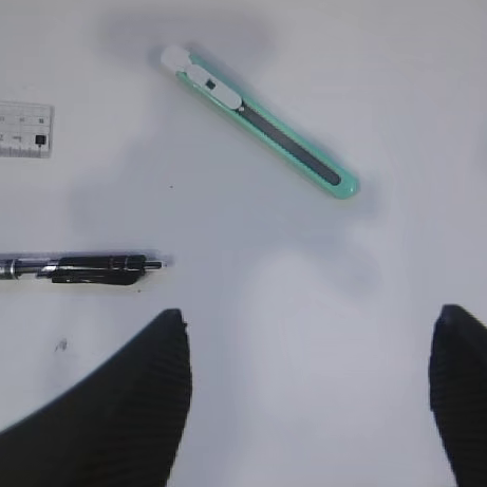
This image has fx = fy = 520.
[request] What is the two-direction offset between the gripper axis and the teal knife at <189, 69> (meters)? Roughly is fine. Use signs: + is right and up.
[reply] -0.06, 0.03
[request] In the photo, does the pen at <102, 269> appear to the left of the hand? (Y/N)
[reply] Y.
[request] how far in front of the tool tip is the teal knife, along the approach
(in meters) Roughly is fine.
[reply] 0.19
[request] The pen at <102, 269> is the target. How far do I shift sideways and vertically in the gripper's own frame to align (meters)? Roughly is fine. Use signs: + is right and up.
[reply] -0.11, -0.07
